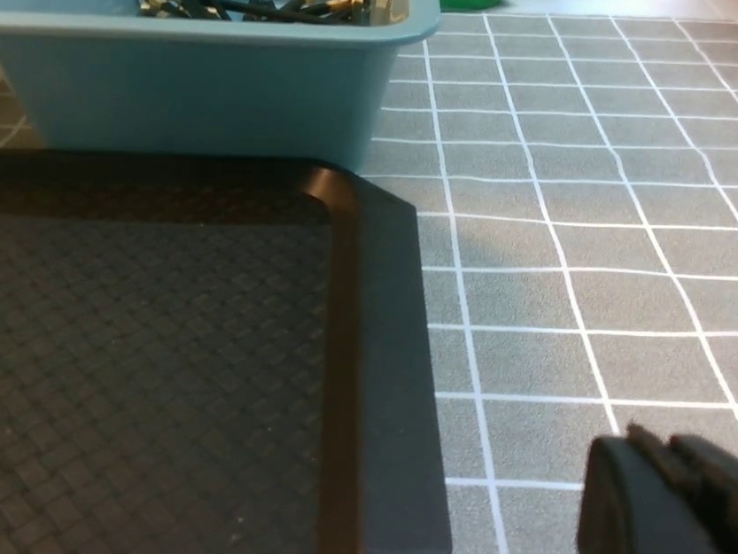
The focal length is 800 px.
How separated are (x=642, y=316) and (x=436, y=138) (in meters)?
0.172

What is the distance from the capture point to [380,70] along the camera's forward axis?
1.216ft

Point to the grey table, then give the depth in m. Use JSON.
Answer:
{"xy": [613, 244], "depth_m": 0.396}

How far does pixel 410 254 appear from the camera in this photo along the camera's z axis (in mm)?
322

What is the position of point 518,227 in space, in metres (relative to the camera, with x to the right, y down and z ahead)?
(0.075, -0.025, 0.403)

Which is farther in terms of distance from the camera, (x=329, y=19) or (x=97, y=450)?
(x=329, y=19)

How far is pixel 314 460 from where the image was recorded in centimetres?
27.3

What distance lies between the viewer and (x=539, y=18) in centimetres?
63.8

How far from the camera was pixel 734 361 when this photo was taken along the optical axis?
334 mm

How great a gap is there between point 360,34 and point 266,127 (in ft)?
0.249

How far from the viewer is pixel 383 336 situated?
0.927 feet

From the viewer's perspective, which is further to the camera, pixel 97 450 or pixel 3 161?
pixel 3 161

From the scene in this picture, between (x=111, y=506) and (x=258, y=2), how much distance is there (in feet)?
1.413

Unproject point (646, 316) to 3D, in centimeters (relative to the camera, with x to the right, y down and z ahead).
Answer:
(12.1, 1.7, 35.3)

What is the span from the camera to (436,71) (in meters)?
0.547

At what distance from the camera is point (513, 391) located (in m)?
0.312

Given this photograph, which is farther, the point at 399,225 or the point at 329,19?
the point at 329,19

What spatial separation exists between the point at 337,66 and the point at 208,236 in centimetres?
9.8
